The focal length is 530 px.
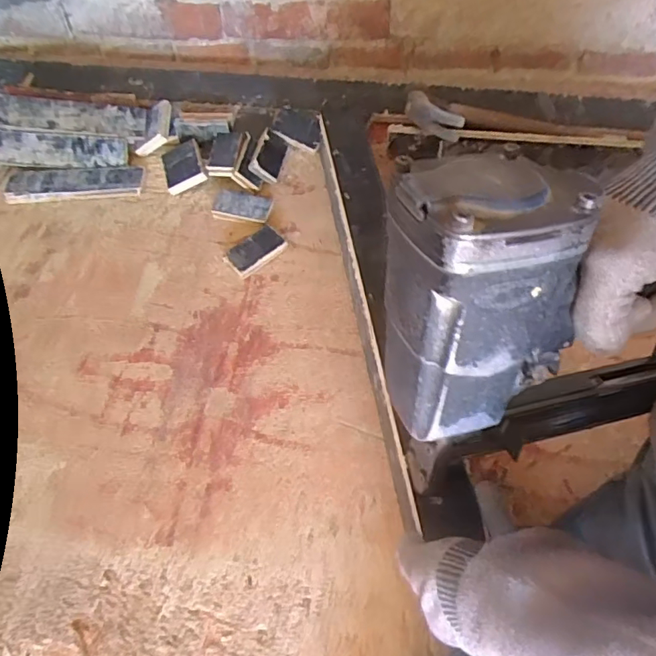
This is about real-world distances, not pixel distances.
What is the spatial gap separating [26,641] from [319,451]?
0.273 meters

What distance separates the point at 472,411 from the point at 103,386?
0.371 metres

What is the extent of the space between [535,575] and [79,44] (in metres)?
0.917

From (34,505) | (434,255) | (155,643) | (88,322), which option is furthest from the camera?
(88,322)

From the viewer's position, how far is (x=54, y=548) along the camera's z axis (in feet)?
1.428

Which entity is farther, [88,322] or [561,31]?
[561,31]

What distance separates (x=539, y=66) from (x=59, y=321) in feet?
2.464

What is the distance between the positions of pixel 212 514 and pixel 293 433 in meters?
0.100

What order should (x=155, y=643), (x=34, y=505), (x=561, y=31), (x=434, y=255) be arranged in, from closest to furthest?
(x=434, y=255) < (x=155, y=643) < (x=34, y=505) < (x=561, y=31)

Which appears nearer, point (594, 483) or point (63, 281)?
point (594, 483)

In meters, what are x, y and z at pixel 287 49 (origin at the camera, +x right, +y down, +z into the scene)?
(-0.061, -0.416, 0.793)

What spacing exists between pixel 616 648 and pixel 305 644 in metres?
0.241

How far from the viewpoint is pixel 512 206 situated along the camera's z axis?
0.221 meters

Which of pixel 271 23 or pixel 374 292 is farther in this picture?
pixel 271 23

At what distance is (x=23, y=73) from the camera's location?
74.4cm

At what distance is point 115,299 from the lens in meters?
0.567

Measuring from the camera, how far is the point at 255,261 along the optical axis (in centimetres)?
57.8

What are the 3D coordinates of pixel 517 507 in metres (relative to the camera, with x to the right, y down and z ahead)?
(0.161, 0.153, 0.449)

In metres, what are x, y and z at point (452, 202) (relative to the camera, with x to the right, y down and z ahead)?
(0.052, -0.052, 0.220)

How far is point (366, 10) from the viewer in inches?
29.45

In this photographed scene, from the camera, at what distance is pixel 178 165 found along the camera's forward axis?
0.654 metres

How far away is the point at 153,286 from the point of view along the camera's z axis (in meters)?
0.567

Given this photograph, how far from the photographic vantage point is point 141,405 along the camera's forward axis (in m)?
0.500
